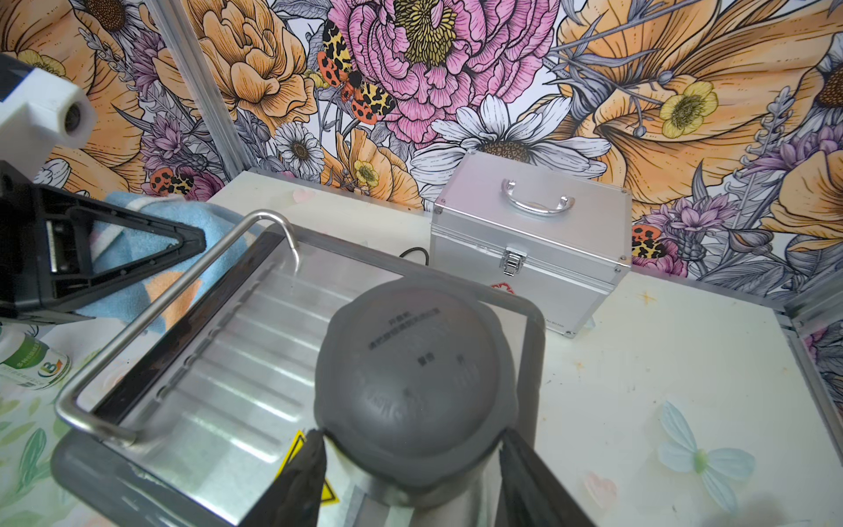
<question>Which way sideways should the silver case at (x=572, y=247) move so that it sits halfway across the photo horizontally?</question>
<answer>Left</answer>
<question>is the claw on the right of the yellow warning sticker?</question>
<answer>Yes</answer>
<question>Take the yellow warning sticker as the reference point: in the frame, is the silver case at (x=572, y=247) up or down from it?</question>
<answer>Up</answer>
